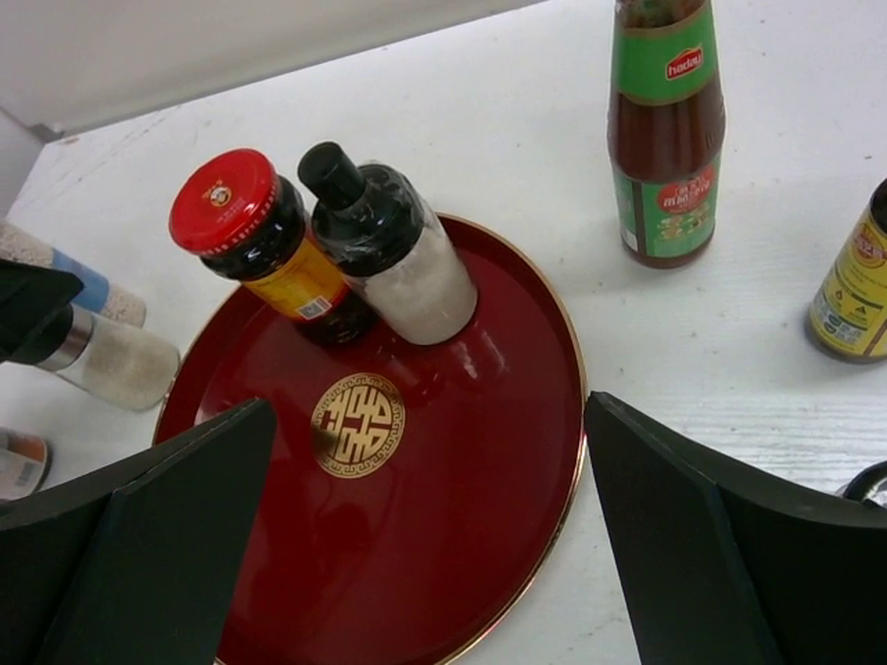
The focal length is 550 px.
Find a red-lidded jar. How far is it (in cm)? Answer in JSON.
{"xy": [239, 215], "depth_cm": 27.0}
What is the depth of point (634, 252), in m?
0.324
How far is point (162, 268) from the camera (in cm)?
50.5
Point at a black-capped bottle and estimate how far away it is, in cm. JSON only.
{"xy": [374, 225], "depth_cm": 26.7}
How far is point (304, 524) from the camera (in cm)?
33.8
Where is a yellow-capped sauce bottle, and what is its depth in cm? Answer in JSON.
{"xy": [848, 311], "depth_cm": 23.5}
